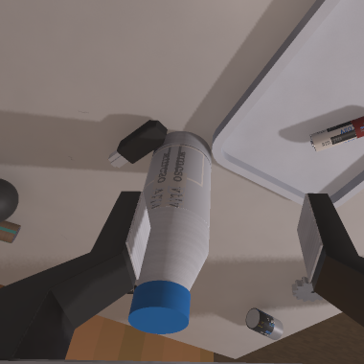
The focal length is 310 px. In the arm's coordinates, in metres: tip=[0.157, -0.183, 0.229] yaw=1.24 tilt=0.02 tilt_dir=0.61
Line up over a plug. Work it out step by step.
Plug: pixel (139, 144)
Where the gripper would land: (220, 57)
Offset right in the image ≈ -0.061 m
Offset up in the image ≈ -0.062 m
Image right, in the arm's axes = (cos(yaw), sin(yaw)) = (cos(1.24), sin(1.24)) = (0.325, 0.946)
Image up, in the arm's axes = (-sin(yaw), cos(yaw)) = (-0.946, 0.325)
Move = offset right * image right + offset up * image up = -0.061 * (0.325, 0.946) + (-0.062) * (-0.946, 0.325) = (0.039, -0.078) m
Target = tip + move = (0.157, -0.183) + (0.039, -0.078) = (0.196, -0.261) m
Distance to move = sqrt(0.039^2 + (-0.078)^2) = 0.087 m
Lined up to begin with (within 0.02 m)? 0.087 >= 0.02, so no
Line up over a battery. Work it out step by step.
Battery: pixel (347, 131)
Where the gripper would land: (220, 57)
Offset right in the image ≈ 0.093 m
Offset up in the image ≈ -0.050 m
Image right, in the arm's axes = (cos(yaw), sin(yaw)) = (cos(1.24), sin(1.24)) = (0.325, 0.946)
Image up, in the arm's axes = (-sin(yaw), cos(yaw)) = (-0.946, 0.325)
Move = offset right * image right + offset up * image up = 0.093 * (0.325, 0.946) + (-0.050) * (-0.946, 0.325) = (0.078, 0.072) m
Target = tip + move = (0.157, -0.183) + (0.078, 0.072) = (0.235, -0.111) m
Distance to move = sqrt(0.078^2 + 0.072^2) = 0.106 m
Lined up to begin with (within 0.02 m)? 0.106 >= 0.02, so no
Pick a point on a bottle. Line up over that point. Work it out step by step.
Bottle: pixel (174, 233)
Where the gripper would land: (220, 57)
Offset right in the image ≈ -0.026 m
Offset up in the image ≈ -0.063 m
Image right, in the arm's axes = (cos(yaw), sin(yaw)) = (cos(1.24), sin(1.24)) = (0.325, 0.946)
Image up, in the arm's axes = (-sin(yaw), cos(yaw)) = (-0.946, 0.325)
Move = offset right * image right + offset up * image up = -0.026 * (0.325, 0.946) + (-0.063) * (-0.946, 0.325) = (0.051, -0.045) m
Target = tip + move = (0.157, -0.183) + (0.051, -0.045) = (0.208, -0.228) m
Distance to move = sqrt(0.051^2 + (-0.045)^2) = 0.068 m
Lined up to begin with (within 0.02 m)? 0.068 >= 0.02, so no
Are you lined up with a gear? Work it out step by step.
Gear: pixel (304, 290)
Where the gripper would land: (220, 57)
Offset right in the image ≈ 0.106 m
Offset up in the image ≈ -0.293 m
Image right, in the arm's axes = (cos(yaw), sin(yaw)) = (cos(1.24), sin(1.24)) = (0.325, 0.946)
Image up, in the arm's axes = (-sin(yaw), cos(yaw)) = (-0.946, 0.325)
Move = offset right * image right + offset up * image up = 0.106 * (0.325, 0.946) + (-0.293) * (-0.946, 0.325) = (0.312, 0.005) m
Target = tip + move = (0.157, -0.183) + (0.312, 0.005) = (0.469, -0.178) m
Distance to move = sqrt(0.312^2 + 0.005^2) = 0.312 m
Lined up (within 0.02 m)? 0.312 >= 0.02, so no
